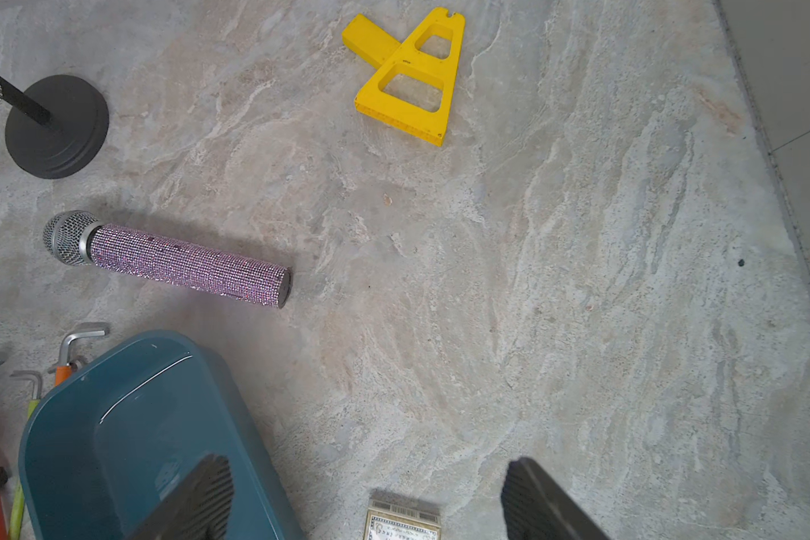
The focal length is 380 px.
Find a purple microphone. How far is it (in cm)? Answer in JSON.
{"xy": [84, 240], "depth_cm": 39.1}
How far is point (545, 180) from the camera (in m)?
0.374
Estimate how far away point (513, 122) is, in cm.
39.0
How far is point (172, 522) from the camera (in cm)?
6.9
